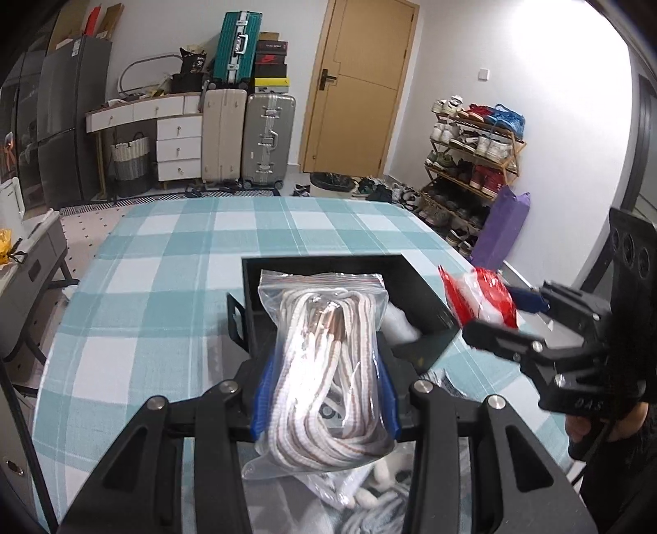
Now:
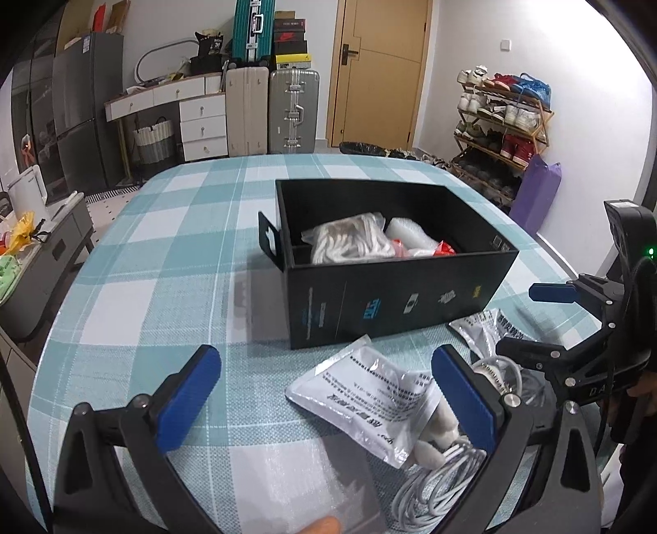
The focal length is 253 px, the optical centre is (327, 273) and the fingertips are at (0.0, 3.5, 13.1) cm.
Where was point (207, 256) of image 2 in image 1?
[181, 318]
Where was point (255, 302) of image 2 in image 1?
[226, 367]
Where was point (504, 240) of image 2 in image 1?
[449, 315]
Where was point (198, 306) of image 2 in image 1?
[176, 369]
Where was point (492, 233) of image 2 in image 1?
[440, 308]
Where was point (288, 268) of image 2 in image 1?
[252, 356]
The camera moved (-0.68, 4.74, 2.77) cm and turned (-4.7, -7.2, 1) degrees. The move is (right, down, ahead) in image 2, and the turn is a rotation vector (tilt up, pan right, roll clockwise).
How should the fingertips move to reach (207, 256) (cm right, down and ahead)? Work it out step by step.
Match in image 1: (181, 318)
Lens distortion: too large to triangulate
Depth ~ 23.2 cm
Right of the camera ~ -11.9 cm
Down from the camera ~ -1.6 cm
Offset = (right, down, depth) - fingertips = (-11.9, -1.6, 23.2) - (0.0, 3.5, 13.1) = (-11.9, -5.1, 10.1) cm
Between the fingers? no
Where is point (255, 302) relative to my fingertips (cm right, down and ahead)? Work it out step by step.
Match in image 1: (226, 367)
Lens distortion: too large to triangulate
Depth ~ 19.6 cm
Right of the camera = (x - centre x) * depth / focal length = (255 - 327) * 19.6 / 253 = -5.6 cm
Down from the camera = (y - centre y) * depth / focal length = (302 - 273) * 19.6 / 253 = 2.2 cm
Offset = (right, down, depth) - fingertips = (-5.6, 2.2, 19.6) - (0.0, 3.5, 13.1) = (-5.6, -1.3, 6.5) cm
Between the fingers? no
